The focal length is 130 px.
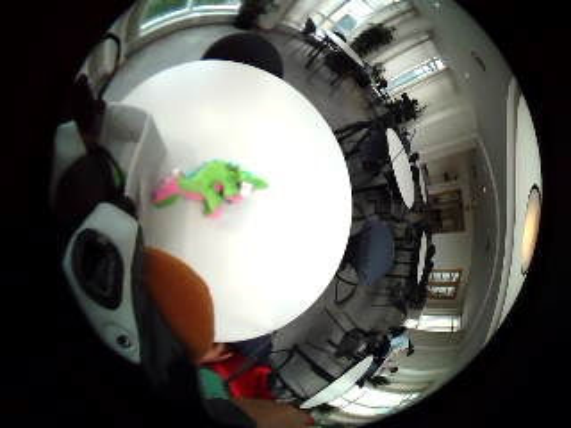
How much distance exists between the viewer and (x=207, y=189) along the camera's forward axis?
27.7 cm
